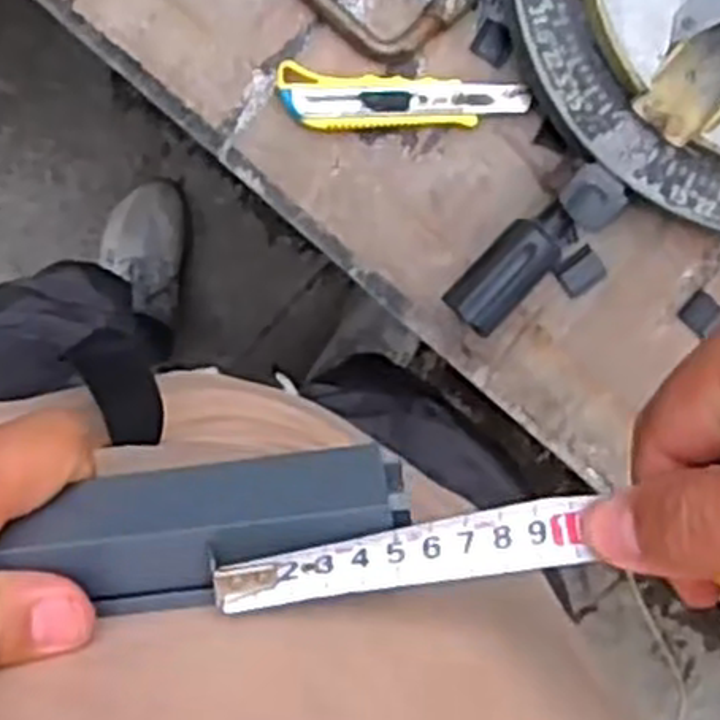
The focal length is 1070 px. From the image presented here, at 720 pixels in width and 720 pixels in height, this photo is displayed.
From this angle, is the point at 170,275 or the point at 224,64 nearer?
the point at 224,64

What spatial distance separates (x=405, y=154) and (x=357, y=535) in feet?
1.519

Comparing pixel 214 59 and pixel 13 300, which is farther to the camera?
pixel 13 300

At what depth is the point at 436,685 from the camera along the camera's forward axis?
311 millimetres

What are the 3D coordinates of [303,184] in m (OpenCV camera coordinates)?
(-0.038, -0.119, 0.720)

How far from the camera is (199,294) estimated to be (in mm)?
1436

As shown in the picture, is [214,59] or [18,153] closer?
[214,59]

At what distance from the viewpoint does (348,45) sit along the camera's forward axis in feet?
2.336

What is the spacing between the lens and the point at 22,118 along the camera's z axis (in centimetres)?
137.5

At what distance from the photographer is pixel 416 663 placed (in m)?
0.316

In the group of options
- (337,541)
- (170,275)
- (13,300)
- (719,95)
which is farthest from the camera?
(170,275)

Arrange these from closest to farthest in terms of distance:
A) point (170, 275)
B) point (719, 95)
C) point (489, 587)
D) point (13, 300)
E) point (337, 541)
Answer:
point (337, 541) → point (489, 587) → point (719, 95) → point (13, 300) → point (170, 275)

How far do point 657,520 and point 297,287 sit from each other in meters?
1.165

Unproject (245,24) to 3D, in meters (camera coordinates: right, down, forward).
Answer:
(-0.077, -0.225, 0.698)

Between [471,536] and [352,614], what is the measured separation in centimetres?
4.3

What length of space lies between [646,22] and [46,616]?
518mm

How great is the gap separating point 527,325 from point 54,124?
866 mm

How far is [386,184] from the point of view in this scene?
73.1 centimetres

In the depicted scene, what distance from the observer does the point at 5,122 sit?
54.01 inches

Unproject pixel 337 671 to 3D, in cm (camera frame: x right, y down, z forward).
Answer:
(-0.7, 8.4, 30.9)

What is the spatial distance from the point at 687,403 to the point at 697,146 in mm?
443

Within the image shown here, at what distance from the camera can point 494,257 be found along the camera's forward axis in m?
0.700

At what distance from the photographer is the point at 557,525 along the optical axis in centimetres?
31.5
